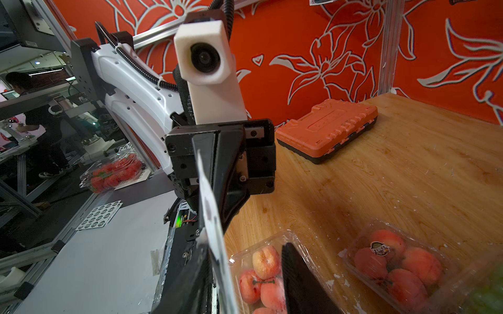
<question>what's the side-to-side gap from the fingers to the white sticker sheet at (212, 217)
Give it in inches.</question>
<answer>0.7 in left</answer>
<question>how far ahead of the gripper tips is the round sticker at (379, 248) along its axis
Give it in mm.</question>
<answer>~114 mm</answer>
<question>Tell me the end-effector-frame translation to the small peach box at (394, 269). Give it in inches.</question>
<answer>8.1 in right; 6.2 in down; 3.6 in forward</answer>
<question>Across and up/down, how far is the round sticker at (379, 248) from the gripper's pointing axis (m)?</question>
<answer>0.197 m right; 0.148 m down</answer>
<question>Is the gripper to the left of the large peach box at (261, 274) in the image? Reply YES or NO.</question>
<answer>YES</answer>
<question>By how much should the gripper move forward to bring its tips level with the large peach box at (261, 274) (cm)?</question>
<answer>~9.7 cm</answer>
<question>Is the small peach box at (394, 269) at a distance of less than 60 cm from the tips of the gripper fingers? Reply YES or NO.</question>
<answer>YES</answer>
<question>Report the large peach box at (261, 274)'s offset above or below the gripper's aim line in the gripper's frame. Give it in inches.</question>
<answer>7.1 in down</answer>
